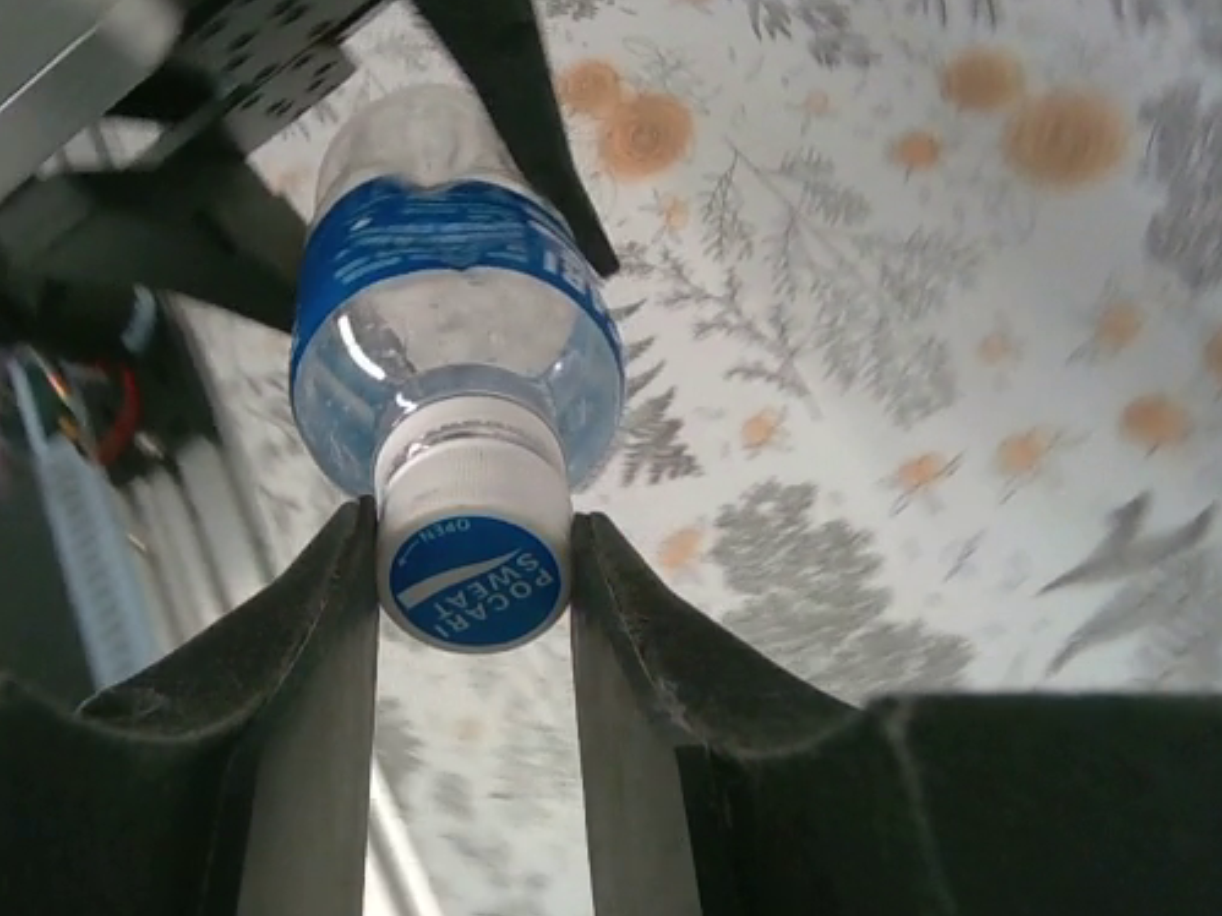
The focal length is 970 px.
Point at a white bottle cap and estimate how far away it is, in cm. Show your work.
Pixel: (468, 473)
Edge pixels: (381, 526), (572, 521)
Size in pixels = √((572 - 381)² + (526 - 521)²) = 191 px
True size ≈ 2.7 cm
Distance = focal length · true size / size in pixels = 970 · 2.7 / 191 = 13.7 cm
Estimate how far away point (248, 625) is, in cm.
9.7
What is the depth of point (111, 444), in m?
0.528
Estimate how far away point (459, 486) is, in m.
0.134
